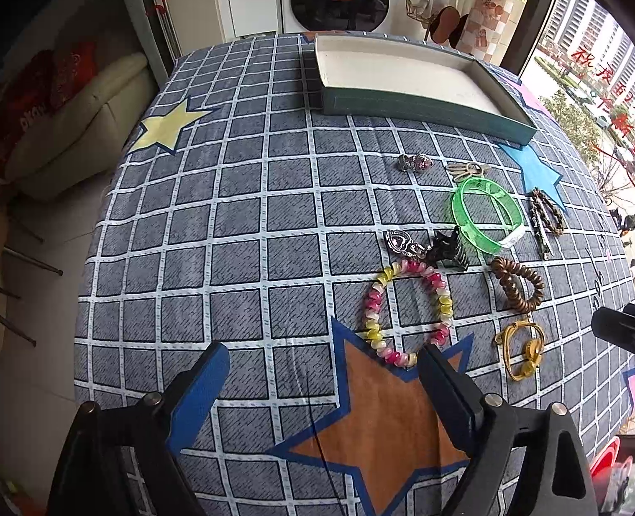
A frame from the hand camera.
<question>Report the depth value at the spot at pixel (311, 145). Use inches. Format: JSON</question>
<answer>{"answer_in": 8.9}</answer>
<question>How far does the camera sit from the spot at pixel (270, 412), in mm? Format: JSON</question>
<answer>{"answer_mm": 142}</answer>
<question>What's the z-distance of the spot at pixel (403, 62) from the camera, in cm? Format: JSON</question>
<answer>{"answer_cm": 31.3}</answer>
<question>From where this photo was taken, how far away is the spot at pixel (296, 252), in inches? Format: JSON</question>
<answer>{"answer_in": 7.2}</answer>
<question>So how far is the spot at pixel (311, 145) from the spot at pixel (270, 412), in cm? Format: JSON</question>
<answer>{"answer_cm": 22.2}</answer>
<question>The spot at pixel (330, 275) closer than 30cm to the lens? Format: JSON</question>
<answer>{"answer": true}</answer>
